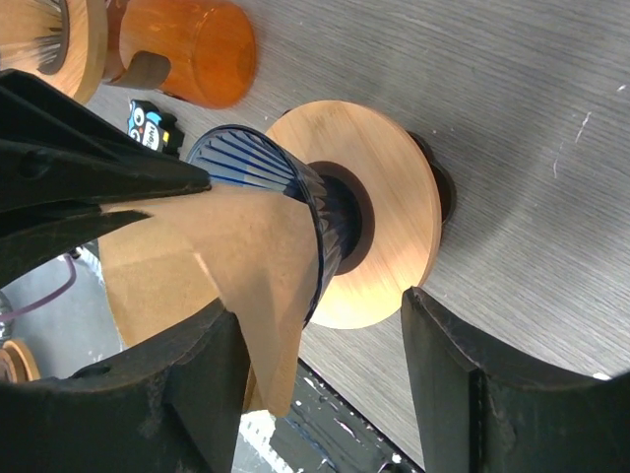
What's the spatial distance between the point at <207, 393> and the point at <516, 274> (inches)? It comes to 8.9 inches.
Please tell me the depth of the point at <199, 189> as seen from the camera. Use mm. Estimated at 180 millimetres.
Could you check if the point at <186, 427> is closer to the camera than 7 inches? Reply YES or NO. YES.
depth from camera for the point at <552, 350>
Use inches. Somewhere near 10.0 inches.
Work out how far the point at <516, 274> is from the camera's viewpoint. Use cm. I'd say 26.0 centimetres.
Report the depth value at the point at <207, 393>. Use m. Roughly 0.093 metres from the viewpoint.
